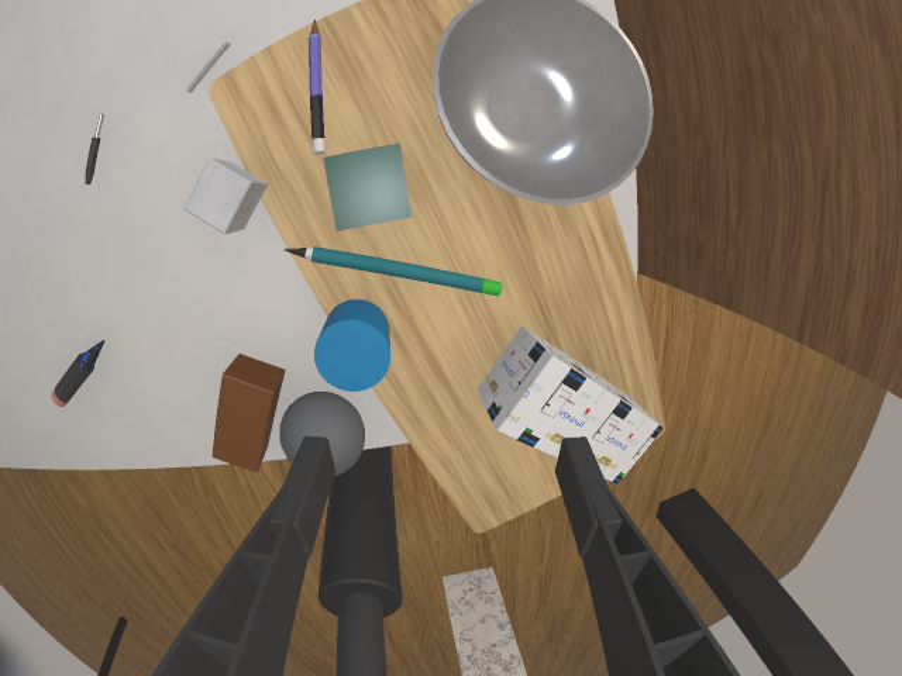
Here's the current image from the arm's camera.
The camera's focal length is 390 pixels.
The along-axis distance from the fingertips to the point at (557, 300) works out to 0.15m.
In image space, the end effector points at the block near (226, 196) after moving up.
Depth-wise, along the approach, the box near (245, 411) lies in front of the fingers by 0.08m.
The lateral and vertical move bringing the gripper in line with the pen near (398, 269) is 0.03m left and 0.03m up.
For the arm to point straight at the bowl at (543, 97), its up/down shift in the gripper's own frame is 0.14m up.
